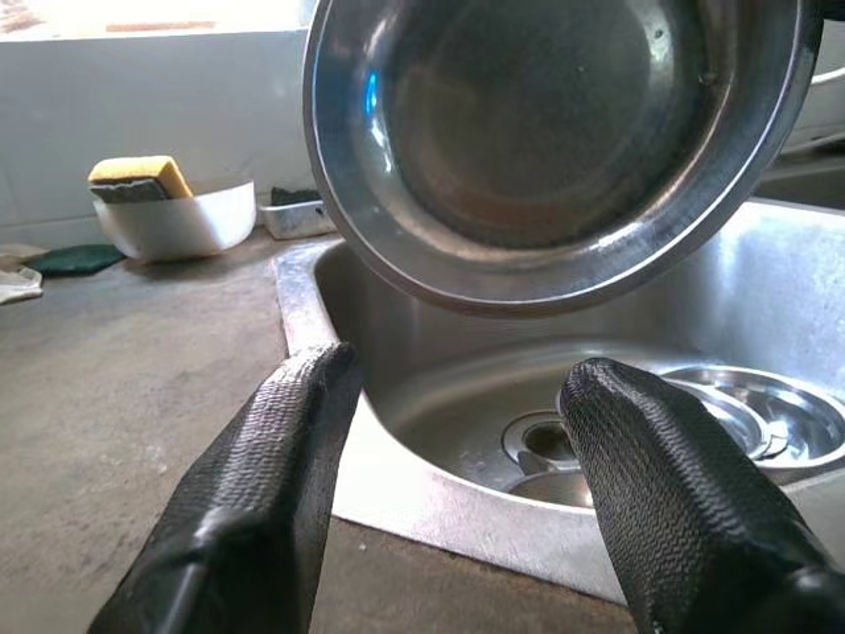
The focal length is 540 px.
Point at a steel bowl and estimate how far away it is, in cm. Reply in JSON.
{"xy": [518, 155], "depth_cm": 23.2}
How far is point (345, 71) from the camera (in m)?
0.24
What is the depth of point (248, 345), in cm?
29.4
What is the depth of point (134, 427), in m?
0.22
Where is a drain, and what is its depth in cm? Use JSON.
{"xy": [538, 435], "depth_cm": 54.4}
